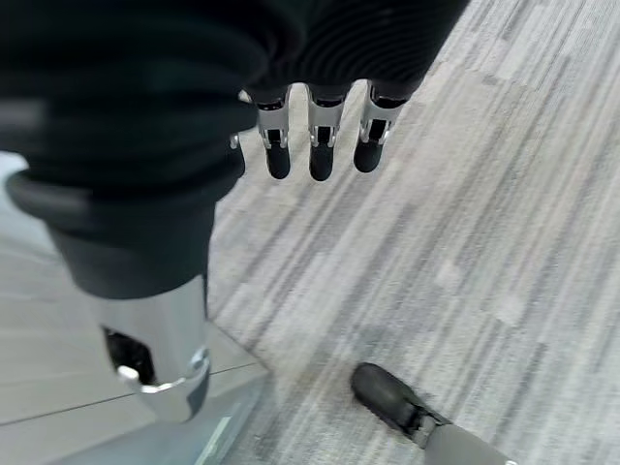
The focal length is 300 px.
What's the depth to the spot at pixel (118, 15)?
2in.
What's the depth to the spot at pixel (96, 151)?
2in.
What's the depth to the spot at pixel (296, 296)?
22in.
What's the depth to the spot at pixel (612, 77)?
23in.
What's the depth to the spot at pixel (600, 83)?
23in.
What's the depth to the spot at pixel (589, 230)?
20in.
